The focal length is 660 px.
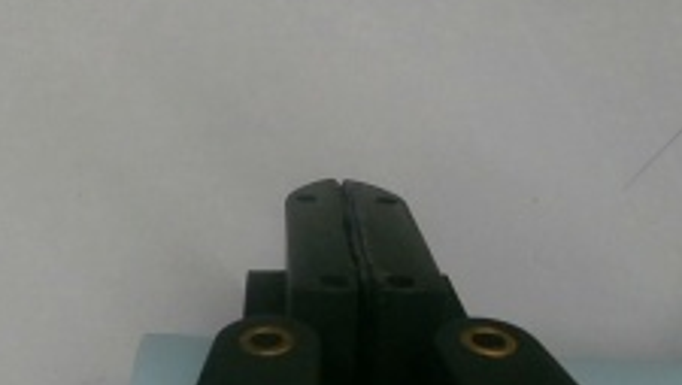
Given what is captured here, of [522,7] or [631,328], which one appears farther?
[522,7]

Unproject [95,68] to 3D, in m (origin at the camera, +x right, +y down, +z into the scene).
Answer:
(-0.058, -0.029, 0.153)

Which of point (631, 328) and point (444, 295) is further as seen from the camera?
point (631, 328)

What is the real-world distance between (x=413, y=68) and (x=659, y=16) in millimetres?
69

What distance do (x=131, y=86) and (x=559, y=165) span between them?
0.099 m

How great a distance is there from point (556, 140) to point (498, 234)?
3.0 centimetres

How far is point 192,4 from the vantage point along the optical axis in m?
0.167

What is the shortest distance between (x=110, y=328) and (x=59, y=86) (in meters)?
0.062

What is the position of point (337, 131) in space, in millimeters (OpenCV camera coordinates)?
(-1, -14, 150)

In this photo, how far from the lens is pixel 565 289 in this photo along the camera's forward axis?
13.5 centimetres

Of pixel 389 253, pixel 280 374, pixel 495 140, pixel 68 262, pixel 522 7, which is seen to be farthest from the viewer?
pixel 522 7

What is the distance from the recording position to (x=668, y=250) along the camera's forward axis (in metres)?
0.143

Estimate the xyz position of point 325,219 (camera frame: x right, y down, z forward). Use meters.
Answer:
(-0.002, 0.004, 0.099)

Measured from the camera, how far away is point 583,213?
14.5 centimetres

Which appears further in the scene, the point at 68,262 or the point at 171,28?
the point at 171,28

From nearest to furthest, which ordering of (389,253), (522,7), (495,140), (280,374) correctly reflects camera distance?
(280,374) → (389,253) → (495,140) → (522,7)

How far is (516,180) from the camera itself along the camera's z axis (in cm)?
14.8

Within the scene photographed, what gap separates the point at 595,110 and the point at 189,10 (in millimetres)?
101

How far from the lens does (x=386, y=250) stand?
0.292 feet

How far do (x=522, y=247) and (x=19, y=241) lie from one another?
4.06 inches

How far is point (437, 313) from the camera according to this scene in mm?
80

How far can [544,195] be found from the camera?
0.481 feet

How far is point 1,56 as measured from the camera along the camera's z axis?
15.2 cm
